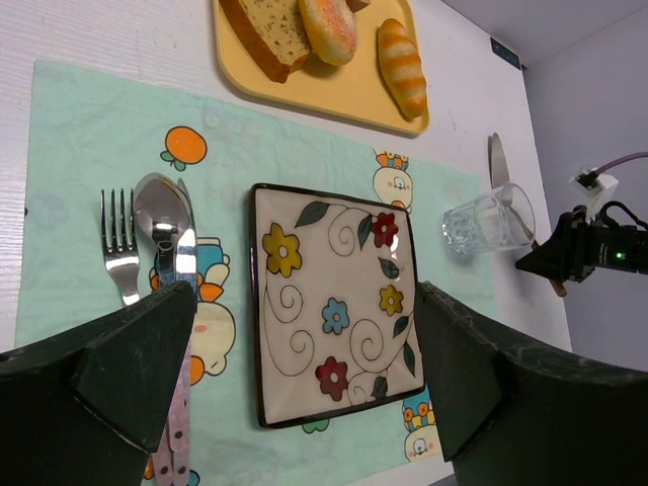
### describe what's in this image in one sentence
A wrist camera view of a table with a green cartoon placemat holding a square floral plate, cutlery and a clear glass, with a yellow tray of bread above and another robot gripper at the right.

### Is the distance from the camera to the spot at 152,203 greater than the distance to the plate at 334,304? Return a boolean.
false

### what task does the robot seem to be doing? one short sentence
It seems to be setting a table for a meal.

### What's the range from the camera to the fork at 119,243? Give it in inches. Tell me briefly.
11.5 in.

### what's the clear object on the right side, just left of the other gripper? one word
glass

